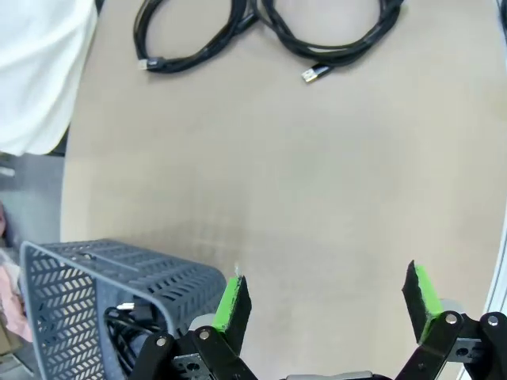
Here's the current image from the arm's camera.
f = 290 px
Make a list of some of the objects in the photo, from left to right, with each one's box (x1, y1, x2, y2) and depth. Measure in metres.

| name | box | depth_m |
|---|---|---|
| white cloth | [0, 0, 97, 155] | 0.296 |
| gray plastic basket | [21, 240, 226, 380] | 0.312 |
| black coiled cable | [103, 307, 161, 378] | 0.335 |
| black coiled cable | [133, 0, 257, 74] | 0.293 |
| black coiled cable | [250, 0, 403, 82] | 0.262 |

